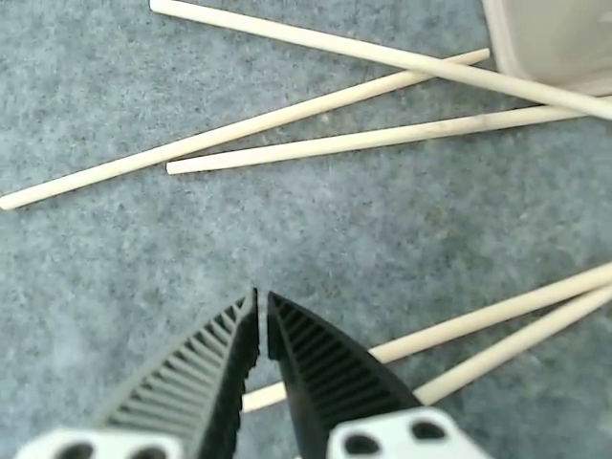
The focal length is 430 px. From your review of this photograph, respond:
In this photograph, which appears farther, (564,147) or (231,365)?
(564,147)

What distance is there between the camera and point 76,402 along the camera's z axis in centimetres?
15.6

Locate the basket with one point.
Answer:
(555, 38)

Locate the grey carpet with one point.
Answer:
(115, 258)

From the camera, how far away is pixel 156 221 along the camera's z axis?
0.163m

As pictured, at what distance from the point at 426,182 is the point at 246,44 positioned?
8.9cm

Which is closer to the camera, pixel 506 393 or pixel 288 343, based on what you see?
pixel 288 343

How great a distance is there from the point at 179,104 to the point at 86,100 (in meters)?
0.038

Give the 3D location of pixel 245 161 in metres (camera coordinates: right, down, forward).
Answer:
(-0.022, -0.026, 0.163)

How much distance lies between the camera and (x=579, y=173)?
0.510 feet

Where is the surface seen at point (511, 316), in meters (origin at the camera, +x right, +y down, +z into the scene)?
(0.070, 0.029, 0.147)

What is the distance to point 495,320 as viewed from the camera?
14.6 centimetres

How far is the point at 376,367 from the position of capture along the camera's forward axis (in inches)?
3.61

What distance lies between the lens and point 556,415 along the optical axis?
0.144 metres

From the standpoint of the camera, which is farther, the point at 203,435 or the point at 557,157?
the point at 557,157

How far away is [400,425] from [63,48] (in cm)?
19.1

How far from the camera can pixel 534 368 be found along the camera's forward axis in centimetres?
14.7

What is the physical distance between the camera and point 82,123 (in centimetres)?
17.2

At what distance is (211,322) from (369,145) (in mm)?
88
